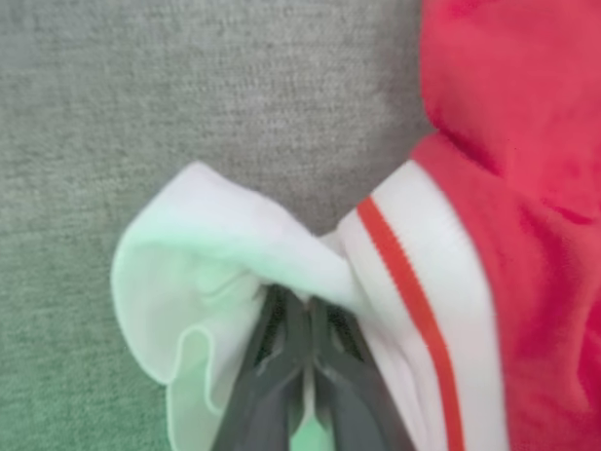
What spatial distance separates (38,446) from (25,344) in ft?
0.068

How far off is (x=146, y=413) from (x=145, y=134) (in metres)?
0.055

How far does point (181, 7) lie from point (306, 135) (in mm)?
34

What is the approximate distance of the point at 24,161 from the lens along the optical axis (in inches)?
3.53

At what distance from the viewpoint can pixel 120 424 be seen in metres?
0.095

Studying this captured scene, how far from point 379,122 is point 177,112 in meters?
0.040

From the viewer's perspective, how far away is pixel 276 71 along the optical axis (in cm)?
9.4

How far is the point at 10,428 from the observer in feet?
0.304

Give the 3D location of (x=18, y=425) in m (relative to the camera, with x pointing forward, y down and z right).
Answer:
(0.093, 0.039, -0.055)

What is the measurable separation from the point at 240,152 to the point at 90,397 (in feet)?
0.185

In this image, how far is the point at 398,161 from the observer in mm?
98

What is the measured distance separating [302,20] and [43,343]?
81 millimetres

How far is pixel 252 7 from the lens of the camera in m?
0.093

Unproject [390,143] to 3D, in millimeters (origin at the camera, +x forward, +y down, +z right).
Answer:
(98, -17, 19)

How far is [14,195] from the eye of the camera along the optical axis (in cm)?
9.0

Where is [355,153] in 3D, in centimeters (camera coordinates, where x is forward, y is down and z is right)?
(9.7, -1.5, 1.1)

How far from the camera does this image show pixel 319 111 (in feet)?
0.315

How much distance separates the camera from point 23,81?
0.291ft
